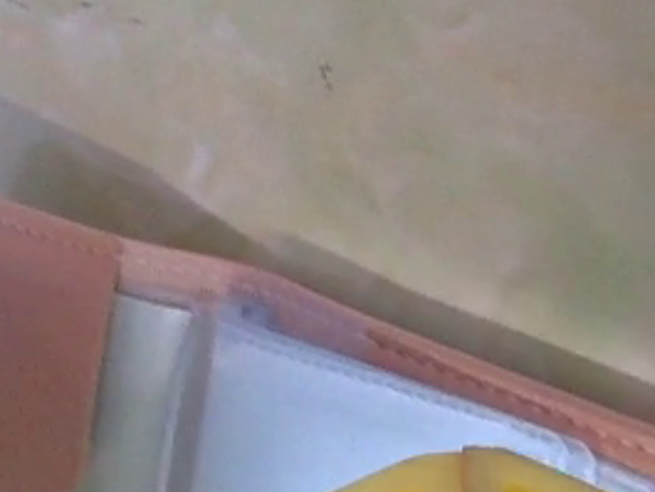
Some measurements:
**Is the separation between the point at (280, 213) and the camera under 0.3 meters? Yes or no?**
yes

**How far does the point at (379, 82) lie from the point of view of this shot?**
0.134 meters

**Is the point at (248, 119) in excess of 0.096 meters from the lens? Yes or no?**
yes

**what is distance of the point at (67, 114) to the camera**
0.171 meters

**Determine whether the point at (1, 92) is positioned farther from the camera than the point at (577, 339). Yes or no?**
yes

